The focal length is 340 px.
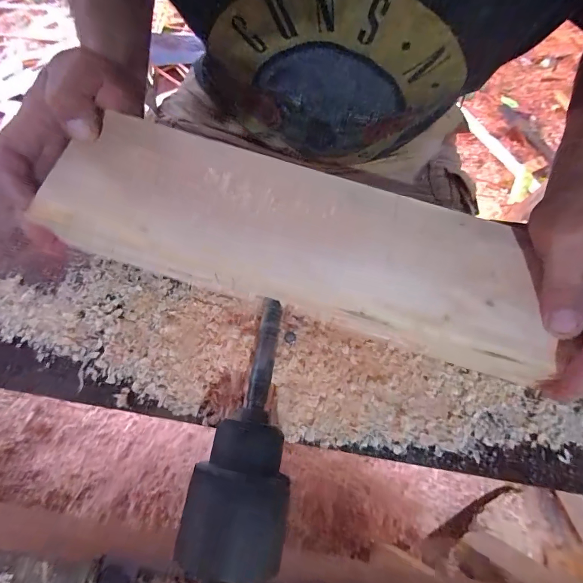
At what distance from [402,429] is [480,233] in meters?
0.163

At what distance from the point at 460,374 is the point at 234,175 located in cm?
24.1

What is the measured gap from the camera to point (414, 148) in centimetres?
45.2

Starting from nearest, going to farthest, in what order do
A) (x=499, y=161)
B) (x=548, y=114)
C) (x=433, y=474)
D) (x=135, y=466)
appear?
(x=135, y=466) < (x=433, y=474) < (x=499, y=161) < (x=548, y=114)

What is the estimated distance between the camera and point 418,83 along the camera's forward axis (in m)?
0.271

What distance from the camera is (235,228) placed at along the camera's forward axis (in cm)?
25.6

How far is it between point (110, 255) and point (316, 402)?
0.190 metres

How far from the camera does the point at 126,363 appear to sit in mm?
287

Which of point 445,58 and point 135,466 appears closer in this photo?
point 445,58

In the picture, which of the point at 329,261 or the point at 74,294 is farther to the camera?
the point at 74,294

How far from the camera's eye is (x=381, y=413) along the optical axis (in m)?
0.274

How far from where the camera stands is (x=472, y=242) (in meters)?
0.264

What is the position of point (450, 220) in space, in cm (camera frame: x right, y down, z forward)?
(12.4, -5.6, 26.9)

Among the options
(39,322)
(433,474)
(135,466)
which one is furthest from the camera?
(433,474)

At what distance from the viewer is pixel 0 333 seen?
295 millimetres

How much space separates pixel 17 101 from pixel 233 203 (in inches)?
62.19

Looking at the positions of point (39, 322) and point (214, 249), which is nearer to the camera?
point (214, 249)

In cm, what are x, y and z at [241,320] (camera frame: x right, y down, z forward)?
(-4.1, 2.4, 28.8)

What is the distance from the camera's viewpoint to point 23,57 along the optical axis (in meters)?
1.296

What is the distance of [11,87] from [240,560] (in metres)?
1.704

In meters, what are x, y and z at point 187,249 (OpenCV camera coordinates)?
(-0.075, -0.030, 0.248)

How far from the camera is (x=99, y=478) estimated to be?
0.719 meters

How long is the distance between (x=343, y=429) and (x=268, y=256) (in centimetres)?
14.7
